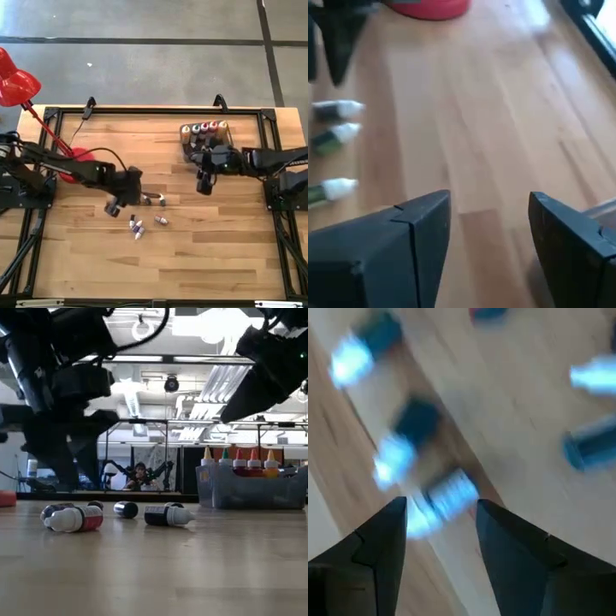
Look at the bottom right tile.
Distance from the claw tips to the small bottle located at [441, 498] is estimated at 2.1 cm.
